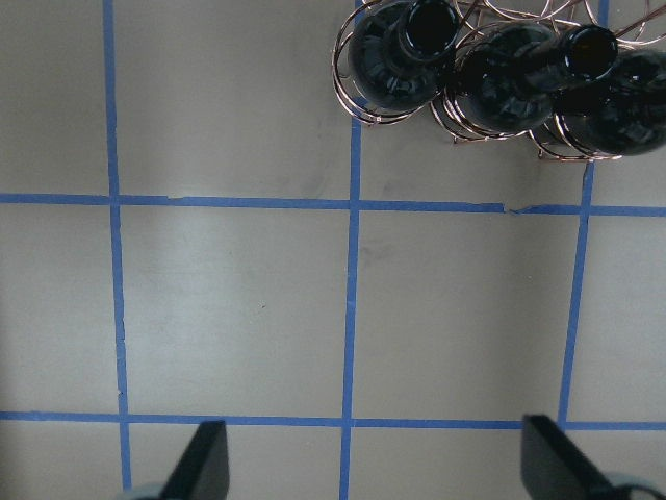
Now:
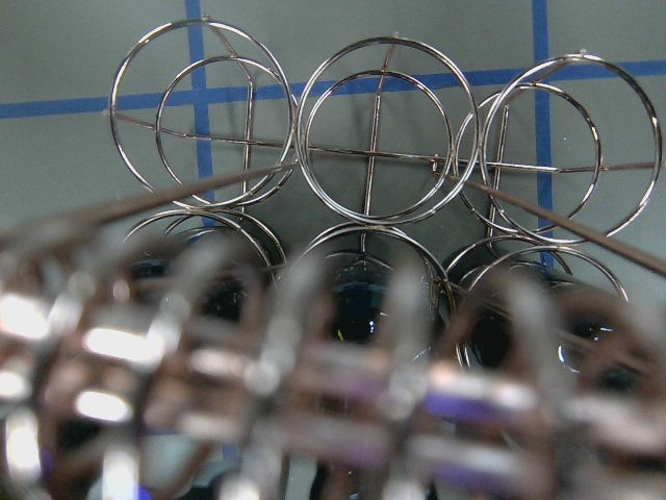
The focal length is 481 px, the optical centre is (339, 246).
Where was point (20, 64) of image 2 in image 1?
out of view
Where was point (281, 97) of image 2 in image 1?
out of view
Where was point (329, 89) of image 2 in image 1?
out of view
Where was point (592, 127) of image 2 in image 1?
[639, 2]
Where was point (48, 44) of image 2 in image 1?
out of view
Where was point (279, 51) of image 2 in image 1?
out of view
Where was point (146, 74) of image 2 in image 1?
out of view
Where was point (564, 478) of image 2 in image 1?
on the gripper
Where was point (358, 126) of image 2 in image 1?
out of view
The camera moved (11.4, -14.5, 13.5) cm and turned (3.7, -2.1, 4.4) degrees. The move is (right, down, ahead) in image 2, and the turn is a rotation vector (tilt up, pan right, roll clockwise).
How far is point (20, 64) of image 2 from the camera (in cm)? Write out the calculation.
Same point in image 1: out of view, so can't triangulate
Depth ≈ 33.3 cm
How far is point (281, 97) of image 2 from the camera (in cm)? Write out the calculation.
Same point in image 1: out of view, so can't triangulate
Depth ≈ 33.2 cm
